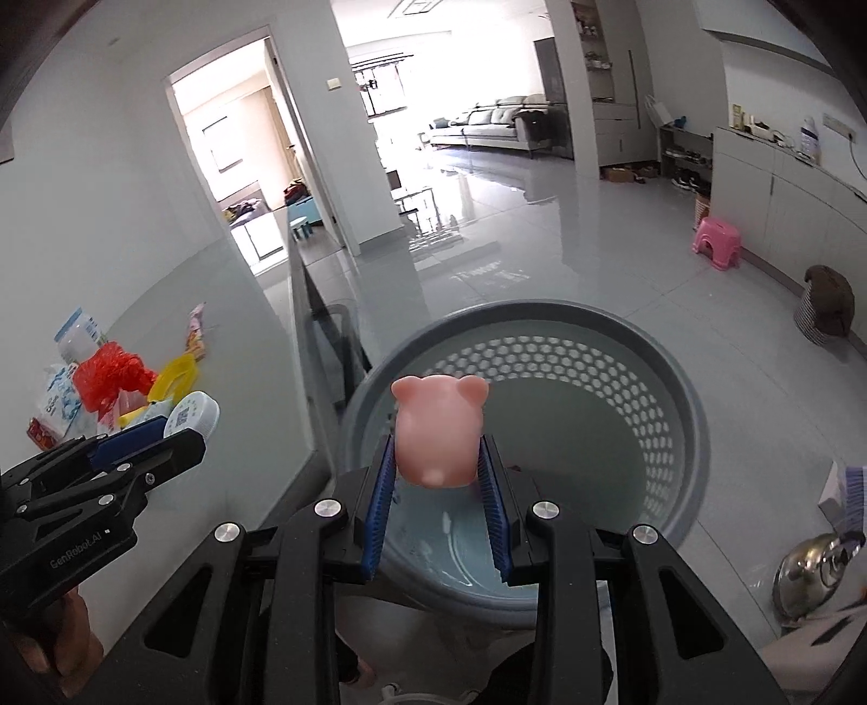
How wide do my fingers need to spread to hold the pink pig at (439,434) in millimetres?
=> 30
Which is further into the scene, the pink pig at (439,434) or the basket at (667,391)?
=> basket
